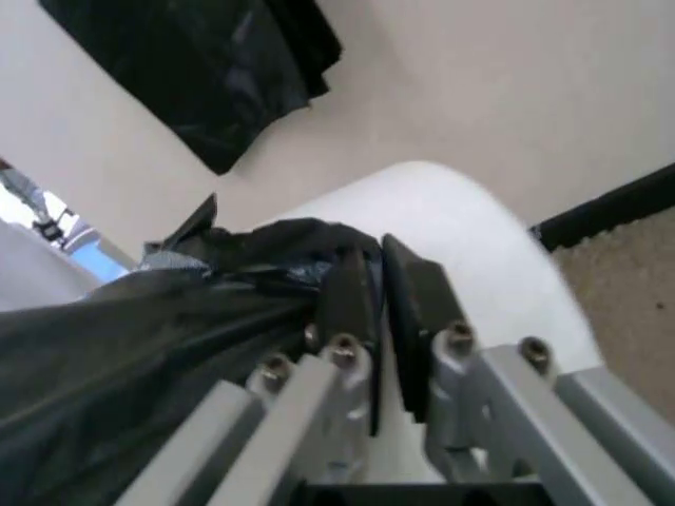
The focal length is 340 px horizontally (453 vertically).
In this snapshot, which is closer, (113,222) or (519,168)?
(519,168)

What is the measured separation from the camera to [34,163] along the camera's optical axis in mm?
692

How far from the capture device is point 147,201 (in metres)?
0.690

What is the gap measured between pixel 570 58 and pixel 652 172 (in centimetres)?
17.7

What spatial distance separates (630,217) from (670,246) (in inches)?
2.03

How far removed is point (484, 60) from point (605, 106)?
5.72 inches

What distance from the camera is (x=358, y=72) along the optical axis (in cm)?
43.5

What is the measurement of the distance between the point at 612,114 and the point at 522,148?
0.308 ft

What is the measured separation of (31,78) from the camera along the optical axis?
550 mm

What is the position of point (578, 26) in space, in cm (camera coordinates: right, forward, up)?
(24.9, 34.3, 17.4)

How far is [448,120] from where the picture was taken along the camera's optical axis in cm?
44.7

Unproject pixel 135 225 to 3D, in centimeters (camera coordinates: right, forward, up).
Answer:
(-43.6, 75.2, 5.1)

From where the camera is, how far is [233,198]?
626 millimetres

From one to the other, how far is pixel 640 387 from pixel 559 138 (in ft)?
0.787

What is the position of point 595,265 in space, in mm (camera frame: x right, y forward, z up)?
(377, 487, -10)

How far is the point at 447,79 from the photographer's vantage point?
413mm

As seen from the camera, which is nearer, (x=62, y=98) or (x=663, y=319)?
(x=663, y=319)

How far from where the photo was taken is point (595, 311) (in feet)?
1.515

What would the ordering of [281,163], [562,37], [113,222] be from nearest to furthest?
[562,37] → [281,163] → [113,222]

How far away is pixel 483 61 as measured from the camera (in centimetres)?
38.9

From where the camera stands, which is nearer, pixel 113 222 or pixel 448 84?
pixel 448 84

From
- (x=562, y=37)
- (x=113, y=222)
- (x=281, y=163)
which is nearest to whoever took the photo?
(x=562, y=37)

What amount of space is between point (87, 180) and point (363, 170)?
56.7cm
